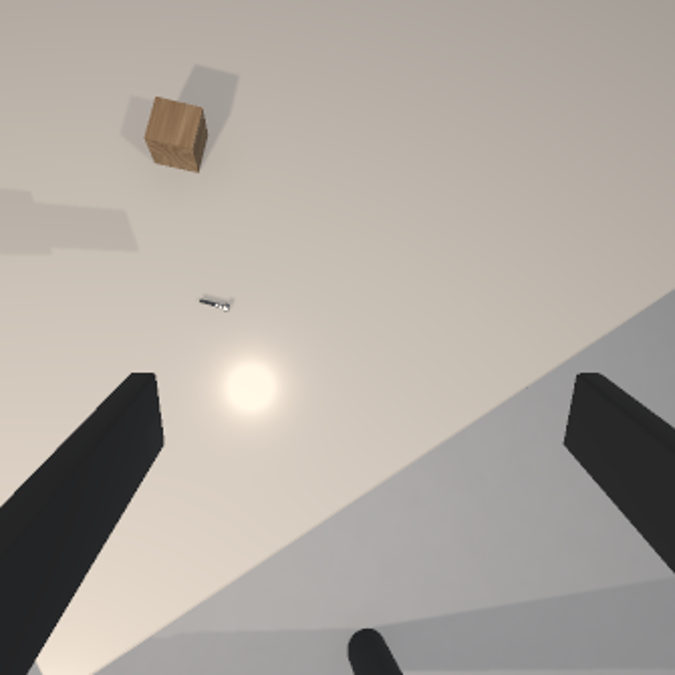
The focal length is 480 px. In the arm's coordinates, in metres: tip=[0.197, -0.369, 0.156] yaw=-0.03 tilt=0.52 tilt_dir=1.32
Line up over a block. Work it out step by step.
Block: at (176, 133)
Where the gripper would land: (301, 416)
Offset right in the picture ≈ -0.093 m
Offset up in the picture ≈ 0.197 m
Picture right, in the arm's axes = (cos(yaw), sin(yaw)) = (cos(-0.03), sin(-0.03)) = (1.000, -0.030)
Picture up, in the arm's axes = (-sin(yaw), cos(yaw)) = (0.030, 1.000)
Move = offset right × picture right + offset up × picture up = -0.093 × (1.000, -0.030) + 0.197 × (0.030, 1.000) = (-0.087, 0.200) m
New position = tip + move = (0.197, -0.369) + (-0.087, 0.200) = (0.110, -0.169) m
Distance to move = √((-0.087)² + 0.200²) = 0.218 m
Lined up before the move (within 0.02 m)? 0.218 ≥ 0.02, so no
